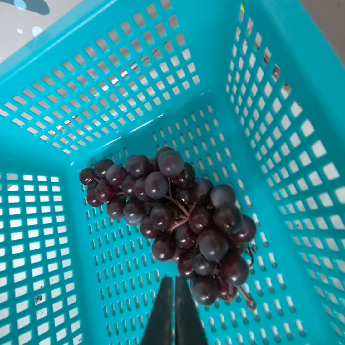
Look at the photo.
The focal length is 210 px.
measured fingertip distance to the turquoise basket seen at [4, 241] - 16.1 centimeters
